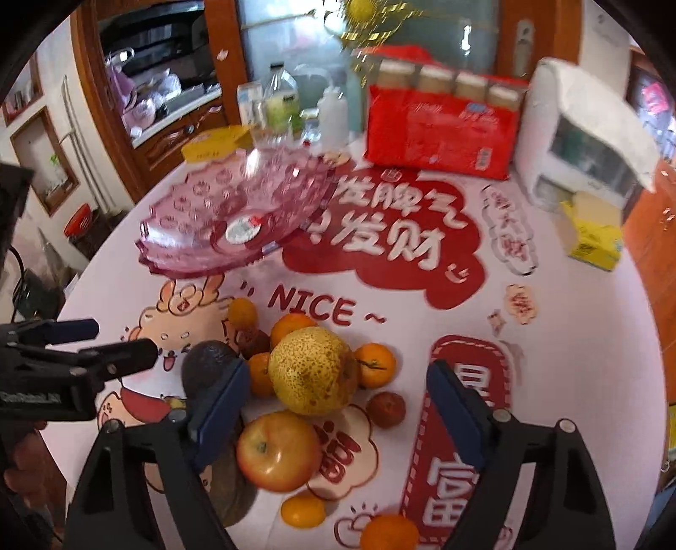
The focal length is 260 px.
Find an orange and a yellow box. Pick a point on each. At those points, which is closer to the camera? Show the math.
Orange: pixel (376, 361), depth ≈ 20.2 cm
Yellow box: pixel (214, 144), depth ≈ 47.1 cm
Compare the depths: 20.2 < 47.1
Closer to the camera: orange
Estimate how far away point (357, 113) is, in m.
0.53
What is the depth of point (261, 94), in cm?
49.5
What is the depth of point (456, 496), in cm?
15.5
